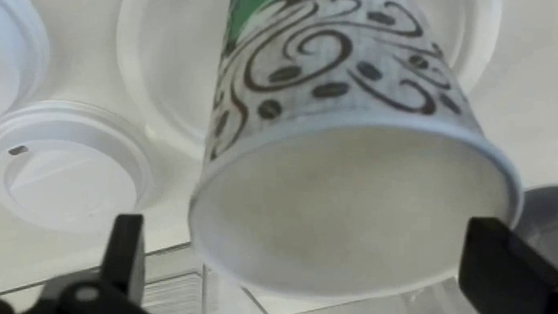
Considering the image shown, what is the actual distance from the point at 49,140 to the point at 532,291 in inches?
8.23

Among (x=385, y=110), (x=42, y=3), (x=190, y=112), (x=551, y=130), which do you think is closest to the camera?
(x=385, y=110)

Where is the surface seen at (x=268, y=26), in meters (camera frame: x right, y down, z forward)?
(-0.003, -0.037, 0.169)

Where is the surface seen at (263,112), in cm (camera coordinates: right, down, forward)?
(-0.4, -1.1, 14.3)

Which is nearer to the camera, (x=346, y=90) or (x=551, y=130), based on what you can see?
(x=346, y=90)

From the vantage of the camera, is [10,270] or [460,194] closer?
[460,194]

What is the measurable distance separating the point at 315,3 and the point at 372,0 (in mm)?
16

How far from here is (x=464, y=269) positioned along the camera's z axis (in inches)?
6.62

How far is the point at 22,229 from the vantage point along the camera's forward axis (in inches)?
13.35

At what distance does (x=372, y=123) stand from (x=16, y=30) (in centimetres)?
16.2

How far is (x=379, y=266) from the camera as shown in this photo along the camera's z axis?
0.18 m

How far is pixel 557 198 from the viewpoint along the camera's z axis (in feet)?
1.11

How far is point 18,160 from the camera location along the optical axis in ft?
0.89

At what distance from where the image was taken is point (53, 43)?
9.64 inches

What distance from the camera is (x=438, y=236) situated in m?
0.18

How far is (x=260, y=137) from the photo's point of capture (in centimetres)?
13.8

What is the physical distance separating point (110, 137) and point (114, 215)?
0.05 m

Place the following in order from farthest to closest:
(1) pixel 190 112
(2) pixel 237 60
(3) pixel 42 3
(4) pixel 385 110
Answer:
(1) pixel 190 112, (3) pixel 42 3, (2) pixel 237 60, (4) pixel 385 110

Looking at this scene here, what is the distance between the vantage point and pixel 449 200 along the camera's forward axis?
0.17 m

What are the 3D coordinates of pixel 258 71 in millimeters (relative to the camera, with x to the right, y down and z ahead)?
(-6, -22, 156)

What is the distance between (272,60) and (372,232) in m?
0.06

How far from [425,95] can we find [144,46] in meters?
0.13

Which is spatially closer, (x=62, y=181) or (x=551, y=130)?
(x=62, y=181)
